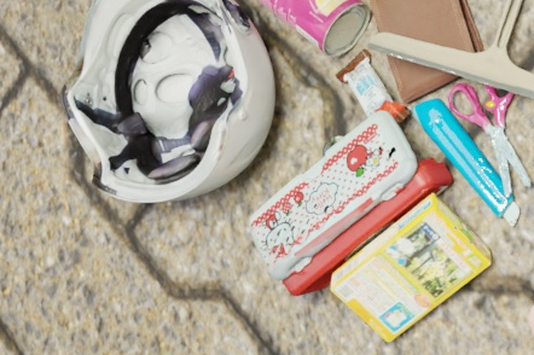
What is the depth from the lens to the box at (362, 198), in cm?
111.9
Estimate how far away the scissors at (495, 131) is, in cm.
110.6
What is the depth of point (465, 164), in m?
1.106
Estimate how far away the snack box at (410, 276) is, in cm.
109.2
